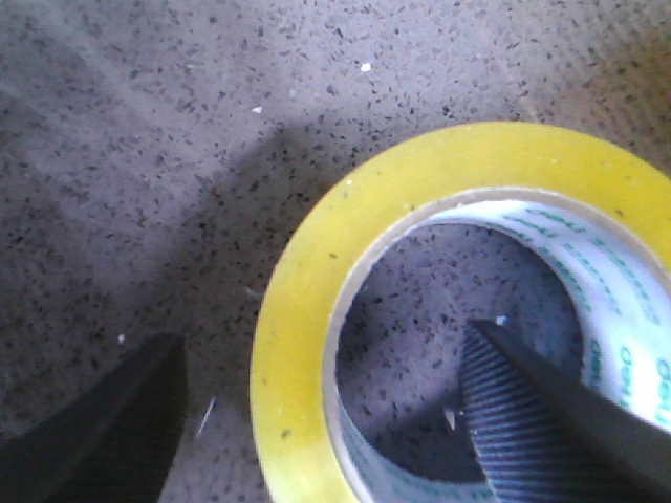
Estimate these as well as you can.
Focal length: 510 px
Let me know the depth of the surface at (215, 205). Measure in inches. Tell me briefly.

6.7 inches.

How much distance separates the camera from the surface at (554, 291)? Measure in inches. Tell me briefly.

I'd estimate 6.4 inches.

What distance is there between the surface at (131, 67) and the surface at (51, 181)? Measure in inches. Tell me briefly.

Approximately 1.8 inches.

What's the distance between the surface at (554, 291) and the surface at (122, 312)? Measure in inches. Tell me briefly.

5.4 inches or so.

